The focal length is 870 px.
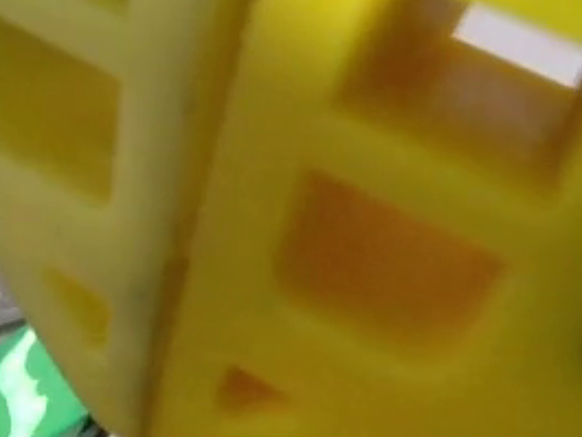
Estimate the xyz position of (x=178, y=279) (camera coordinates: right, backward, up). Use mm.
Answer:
(-6, -50, -3)

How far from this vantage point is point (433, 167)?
1.54 inches

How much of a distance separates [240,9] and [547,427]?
0.026 metres

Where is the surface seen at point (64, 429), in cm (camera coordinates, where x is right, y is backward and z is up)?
(-4.3, -16.6, -4.0)

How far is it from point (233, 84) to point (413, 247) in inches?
0.56

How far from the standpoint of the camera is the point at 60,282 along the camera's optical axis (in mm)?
55

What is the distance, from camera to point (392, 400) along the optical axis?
0.048 meters

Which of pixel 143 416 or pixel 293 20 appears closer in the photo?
pixel 293 20

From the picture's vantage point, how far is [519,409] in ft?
0.146

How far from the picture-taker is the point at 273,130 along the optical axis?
42 millimetres

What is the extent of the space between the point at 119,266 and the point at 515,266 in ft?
0.074

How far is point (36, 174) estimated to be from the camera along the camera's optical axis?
5.0 centimetres

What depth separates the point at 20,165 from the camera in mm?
50

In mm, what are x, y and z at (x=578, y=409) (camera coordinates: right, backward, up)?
(14, -43, -9)

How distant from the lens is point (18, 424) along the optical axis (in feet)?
0.546

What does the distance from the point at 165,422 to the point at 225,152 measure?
23 mm

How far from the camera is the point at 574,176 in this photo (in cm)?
3.7

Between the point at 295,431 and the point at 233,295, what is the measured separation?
10mm
